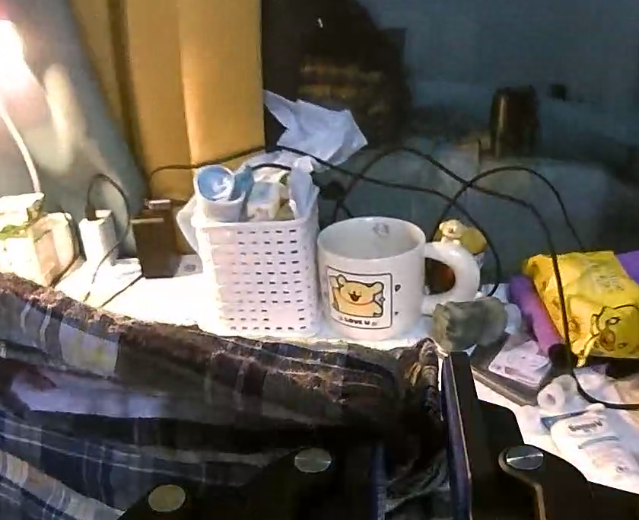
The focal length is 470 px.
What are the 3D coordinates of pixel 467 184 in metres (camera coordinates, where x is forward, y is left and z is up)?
(0.497, -0.163, 0.084)

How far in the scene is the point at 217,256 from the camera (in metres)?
0.390

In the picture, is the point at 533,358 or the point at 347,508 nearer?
the point at 347,508

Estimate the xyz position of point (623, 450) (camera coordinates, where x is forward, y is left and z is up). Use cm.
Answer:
(22.8, -18.2, -12.2)

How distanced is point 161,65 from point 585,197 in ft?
1.665

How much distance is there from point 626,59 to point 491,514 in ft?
2.007

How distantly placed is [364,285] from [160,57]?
290mm

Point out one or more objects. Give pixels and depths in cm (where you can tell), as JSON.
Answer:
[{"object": "pants", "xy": [40, 375]}, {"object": "yellow packet", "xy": [603, 299], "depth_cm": 32.2}, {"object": "white basket", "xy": [261, 269], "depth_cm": 39.1}, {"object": "bear mug", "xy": [375, 276], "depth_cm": 38.3}]

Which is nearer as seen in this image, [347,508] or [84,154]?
[347,508]

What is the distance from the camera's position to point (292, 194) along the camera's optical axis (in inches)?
15.02

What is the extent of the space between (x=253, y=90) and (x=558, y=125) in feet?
1.161

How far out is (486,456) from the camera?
77 mm

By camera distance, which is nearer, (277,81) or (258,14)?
(258,14)

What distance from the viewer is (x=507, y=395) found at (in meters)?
0.320

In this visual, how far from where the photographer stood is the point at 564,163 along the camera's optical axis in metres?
0.500

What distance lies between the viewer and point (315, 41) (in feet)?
1.427

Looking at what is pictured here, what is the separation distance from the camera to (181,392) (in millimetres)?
109

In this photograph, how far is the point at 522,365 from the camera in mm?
338
